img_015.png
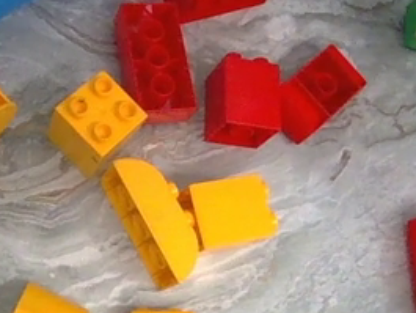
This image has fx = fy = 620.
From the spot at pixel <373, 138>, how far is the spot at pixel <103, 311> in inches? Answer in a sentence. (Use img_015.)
It comes to 7.6 in.
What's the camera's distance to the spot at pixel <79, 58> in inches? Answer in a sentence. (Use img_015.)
Its depth is about 13.1 in.
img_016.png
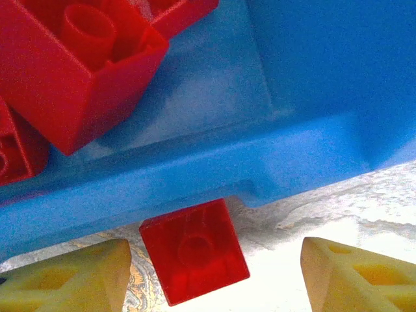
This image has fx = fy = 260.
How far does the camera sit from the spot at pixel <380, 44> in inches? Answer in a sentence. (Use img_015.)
The depth is 16.1 in.
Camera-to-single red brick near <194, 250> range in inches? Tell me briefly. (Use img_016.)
3.7 in.
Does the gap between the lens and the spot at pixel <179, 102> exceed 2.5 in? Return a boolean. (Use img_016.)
True
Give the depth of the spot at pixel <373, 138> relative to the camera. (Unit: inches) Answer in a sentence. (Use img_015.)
I'd estimate 15.1 in.
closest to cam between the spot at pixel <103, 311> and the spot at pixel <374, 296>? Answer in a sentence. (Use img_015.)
The spot at pixel <103, 311> is closer.
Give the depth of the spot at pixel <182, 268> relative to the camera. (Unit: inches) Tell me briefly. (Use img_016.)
Depth: 3.7 in.
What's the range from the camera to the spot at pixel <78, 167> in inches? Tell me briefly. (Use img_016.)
4.2 in.
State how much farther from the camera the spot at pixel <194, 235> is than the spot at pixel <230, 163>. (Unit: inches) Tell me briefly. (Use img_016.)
1.4 in behind.
